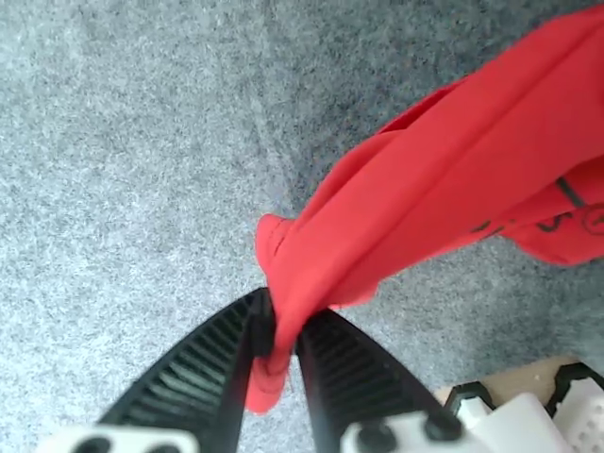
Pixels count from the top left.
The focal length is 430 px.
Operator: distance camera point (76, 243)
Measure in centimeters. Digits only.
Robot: 21.6
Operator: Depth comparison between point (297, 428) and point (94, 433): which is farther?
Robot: point (297, 428)
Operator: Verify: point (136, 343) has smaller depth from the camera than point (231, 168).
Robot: no
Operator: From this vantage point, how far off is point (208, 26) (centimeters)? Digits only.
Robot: 17.9
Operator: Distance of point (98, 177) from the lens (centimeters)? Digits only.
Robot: 20.4
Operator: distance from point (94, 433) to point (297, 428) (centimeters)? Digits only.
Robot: 19.2
